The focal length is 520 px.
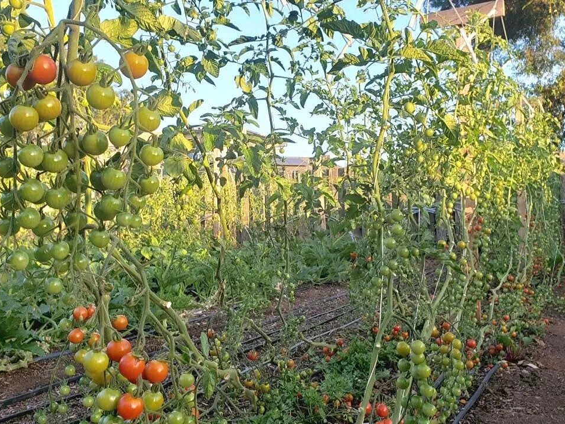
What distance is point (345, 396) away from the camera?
2.22 m

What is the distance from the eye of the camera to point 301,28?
1.74 m

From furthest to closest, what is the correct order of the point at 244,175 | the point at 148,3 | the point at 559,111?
the point at 559,111 > the point at 244,175 > the point at 148,3

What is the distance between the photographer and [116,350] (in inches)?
29.4

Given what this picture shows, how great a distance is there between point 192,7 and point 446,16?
3022 mm

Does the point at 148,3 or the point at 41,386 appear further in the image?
the point at 41,386

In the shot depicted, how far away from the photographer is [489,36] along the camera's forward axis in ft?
9.27

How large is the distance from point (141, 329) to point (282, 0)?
1.33 meters

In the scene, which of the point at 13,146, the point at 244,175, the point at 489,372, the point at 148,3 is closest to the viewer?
the point at 13,146

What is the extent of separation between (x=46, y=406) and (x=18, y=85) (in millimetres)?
2294

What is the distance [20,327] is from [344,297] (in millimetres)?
2869

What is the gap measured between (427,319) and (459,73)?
4.20 feet

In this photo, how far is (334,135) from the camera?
7.31 feet

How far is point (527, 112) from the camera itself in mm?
4880

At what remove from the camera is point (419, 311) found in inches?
75.4

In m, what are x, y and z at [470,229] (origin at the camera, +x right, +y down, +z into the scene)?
(1.12, 0.11, 3.07)

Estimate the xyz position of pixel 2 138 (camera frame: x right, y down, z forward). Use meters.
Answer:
(-0.40, -0.11, 0.77)

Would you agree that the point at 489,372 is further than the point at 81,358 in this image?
Yes

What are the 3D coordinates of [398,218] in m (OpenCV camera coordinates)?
(0.30, 0.02, 1.32)

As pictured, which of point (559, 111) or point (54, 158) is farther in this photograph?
point (559, 111)

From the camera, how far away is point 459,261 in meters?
2.12

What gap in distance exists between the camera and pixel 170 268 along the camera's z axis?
196 inches

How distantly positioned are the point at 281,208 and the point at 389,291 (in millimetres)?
671
